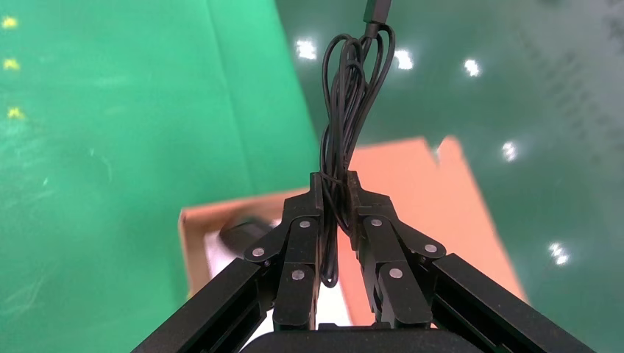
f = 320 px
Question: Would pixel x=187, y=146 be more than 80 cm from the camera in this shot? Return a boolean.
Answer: False

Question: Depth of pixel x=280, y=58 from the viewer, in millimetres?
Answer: 519 mm.

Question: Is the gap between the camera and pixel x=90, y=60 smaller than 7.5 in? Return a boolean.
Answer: False

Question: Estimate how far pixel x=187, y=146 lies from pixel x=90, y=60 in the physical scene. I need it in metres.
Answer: 0.152 m.

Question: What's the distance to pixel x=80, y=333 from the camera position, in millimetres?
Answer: 282 mm.

